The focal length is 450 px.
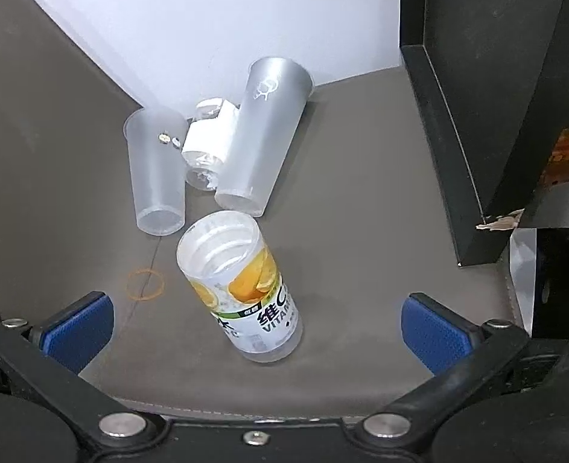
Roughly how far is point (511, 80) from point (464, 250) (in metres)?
0.16

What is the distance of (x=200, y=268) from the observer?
0.29 m

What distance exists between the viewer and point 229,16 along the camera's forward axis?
51.5 centimetres

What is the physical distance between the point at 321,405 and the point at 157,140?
0.36 meters

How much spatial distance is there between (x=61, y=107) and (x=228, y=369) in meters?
0.38

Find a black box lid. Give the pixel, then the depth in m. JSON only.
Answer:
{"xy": [515, 31], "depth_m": 0.250}

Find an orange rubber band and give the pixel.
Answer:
[147, 284]

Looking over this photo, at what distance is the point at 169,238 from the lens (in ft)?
1.65

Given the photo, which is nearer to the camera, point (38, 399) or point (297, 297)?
point (38, 399)

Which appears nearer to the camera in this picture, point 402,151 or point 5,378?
point 5,378

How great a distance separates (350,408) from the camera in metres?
0.34

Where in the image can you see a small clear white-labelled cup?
(207, 148)

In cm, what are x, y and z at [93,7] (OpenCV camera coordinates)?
(-24.9, -29.1, 49.8)

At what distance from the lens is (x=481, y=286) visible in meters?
0.37

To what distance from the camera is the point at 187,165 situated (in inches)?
20.32

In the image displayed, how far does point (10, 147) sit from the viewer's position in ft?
1.37

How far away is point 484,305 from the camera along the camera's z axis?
14.27 inches

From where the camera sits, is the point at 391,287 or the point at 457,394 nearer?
the point at 457,394

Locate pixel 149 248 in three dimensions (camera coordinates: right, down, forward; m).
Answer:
(-0.154, 0.021, 0.499)

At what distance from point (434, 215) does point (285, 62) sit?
246 mm
